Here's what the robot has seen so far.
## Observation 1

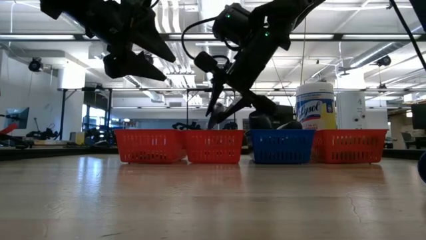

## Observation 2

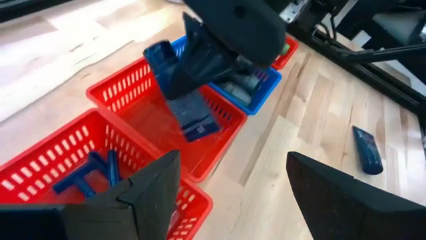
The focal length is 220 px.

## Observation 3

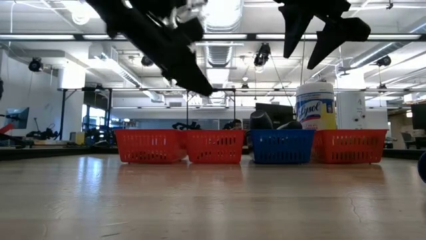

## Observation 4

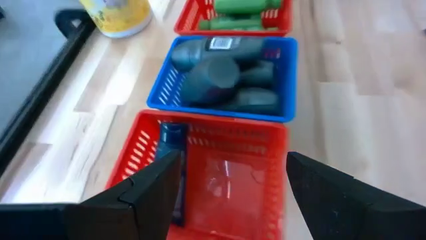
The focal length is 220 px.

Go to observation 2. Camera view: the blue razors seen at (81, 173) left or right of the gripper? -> Left.
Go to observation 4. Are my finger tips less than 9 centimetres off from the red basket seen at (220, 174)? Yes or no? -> No.
